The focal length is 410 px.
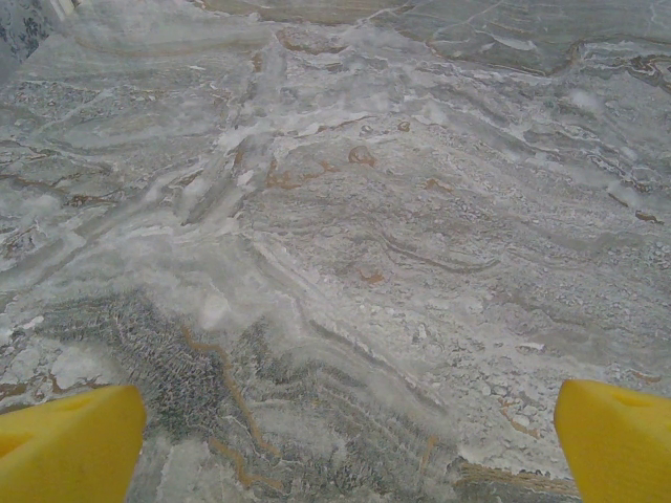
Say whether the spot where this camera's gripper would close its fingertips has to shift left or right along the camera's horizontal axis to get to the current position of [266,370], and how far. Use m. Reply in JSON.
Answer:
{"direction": "left", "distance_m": 0.029}

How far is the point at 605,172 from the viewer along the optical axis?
0.21 meters

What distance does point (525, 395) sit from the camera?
0.475 feet

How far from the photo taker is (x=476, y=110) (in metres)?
0.24

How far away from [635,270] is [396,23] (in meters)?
0.23

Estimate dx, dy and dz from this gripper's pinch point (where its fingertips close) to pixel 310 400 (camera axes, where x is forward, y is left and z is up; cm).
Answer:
(5.3, 1.2, -1.8)

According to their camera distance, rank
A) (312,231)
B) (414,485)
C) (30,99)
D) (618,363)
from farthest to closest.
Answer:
(30,99) → (312,231) → (618,363) → (414,485)

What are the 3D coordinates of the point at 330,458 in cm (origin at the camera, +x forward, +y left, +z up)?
(13.5, 0.3, -6.8)

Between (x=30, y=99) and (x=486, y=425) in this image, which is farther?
(x=30, y=99)

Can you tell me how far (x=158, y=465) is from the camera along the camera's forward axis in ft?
0.44

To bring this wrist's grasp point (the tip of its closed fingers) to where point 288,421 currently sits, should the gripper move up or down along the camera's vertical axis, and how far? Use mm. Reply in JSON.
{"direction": "down", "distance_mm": 24}

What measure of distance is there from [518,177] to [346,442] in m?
0.15

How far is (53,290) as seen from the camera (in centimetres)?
17.4

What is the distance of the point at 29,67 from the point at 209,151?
0.16 metres

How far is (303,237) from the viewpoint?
0.19 meters

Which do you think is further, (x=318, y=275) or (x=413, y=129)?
(x=413, y=129)

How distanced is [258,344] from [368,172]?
103 millimetres

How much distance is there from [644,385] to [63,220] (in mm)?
256

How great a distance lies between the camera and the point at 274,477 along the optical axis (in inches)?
5.19

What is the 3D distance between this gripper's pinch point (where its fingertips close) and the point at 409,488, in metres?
0.06

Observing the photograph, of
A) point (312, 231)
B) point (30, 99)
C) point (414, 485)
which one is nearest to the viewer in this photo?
point (414, 485)

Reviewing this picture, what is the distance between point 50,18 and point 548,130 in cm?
42.3

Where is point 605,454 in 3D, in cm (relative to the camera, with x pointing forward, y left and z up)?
(7.6, -5.0, -3.8)

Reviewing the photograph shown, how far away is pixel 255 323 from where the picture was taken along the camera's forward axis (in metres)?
0.16

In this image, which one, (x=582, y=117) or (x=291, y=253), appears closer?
(x=291, y=253)

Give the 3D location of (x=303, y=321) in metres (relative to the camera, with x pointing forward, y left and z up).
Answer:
(0.163, 0.015, -0.027)

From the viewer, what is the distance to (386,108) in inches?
9.50
